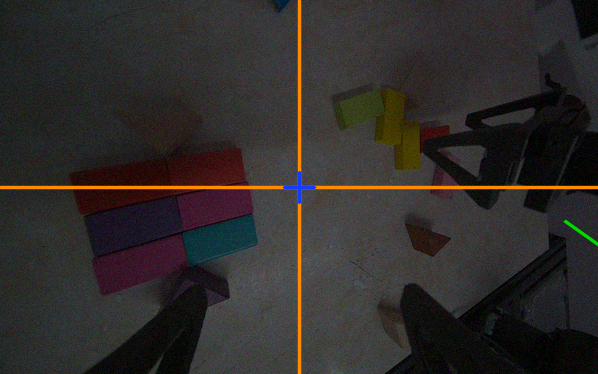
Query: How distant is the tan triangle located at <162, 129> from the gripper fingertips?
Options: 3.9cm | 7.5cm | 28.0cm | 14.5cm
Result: 14.5cm
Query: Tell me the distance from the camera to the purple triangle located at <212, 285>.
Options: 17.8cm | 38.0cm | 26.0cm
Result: 17.8cm
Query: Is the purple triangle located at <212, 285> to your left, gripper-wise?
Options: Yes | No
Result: Yes
